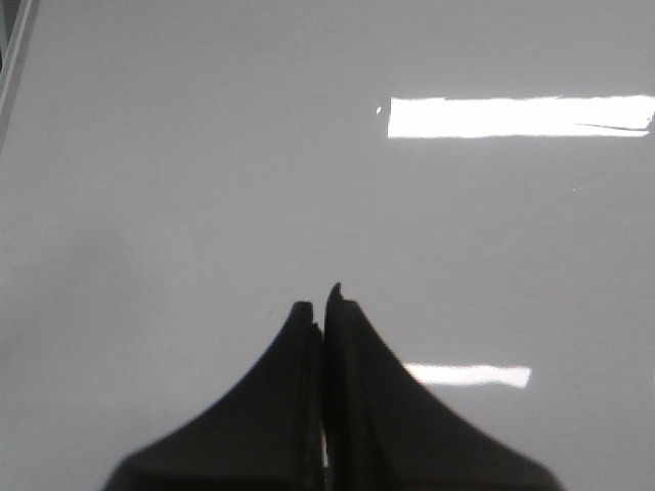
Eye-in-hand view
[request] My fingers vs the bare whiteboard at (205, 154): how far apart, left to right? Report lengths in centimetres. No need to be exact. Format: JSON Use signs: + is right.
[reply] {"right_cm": -12}
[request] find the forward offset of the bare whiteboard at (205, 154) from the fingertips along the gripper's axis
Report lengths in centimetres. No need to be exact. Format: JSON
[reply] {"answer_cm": 40}
